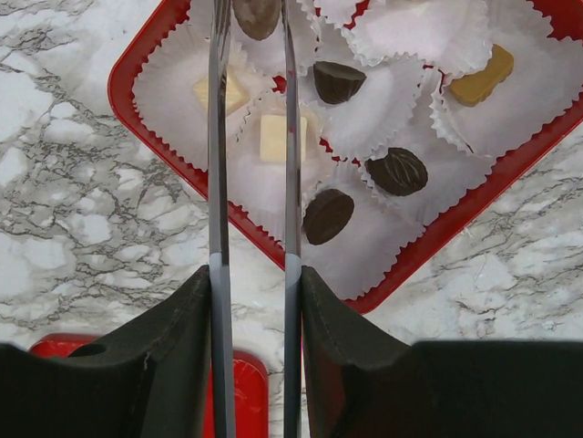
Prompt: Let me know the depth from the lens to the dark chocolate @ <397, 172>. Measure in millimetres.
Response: Roughly 227 millimetres

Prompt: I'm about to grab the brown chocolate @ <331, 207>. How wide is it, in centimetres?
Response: Roughly 3.4 centimetres

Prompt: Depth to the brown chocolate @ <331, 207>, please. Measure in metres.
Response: Roughly 0.236 metres

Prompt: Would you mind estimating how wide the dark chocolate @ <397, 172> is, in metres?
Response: Roughly 0.028 metres

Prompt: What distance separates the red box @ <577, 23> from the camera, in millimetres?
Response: Roughly 181 millimetres

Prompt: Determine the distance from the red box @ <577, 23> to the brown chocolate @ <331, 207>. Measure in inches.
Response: Roughly 5.8 inches

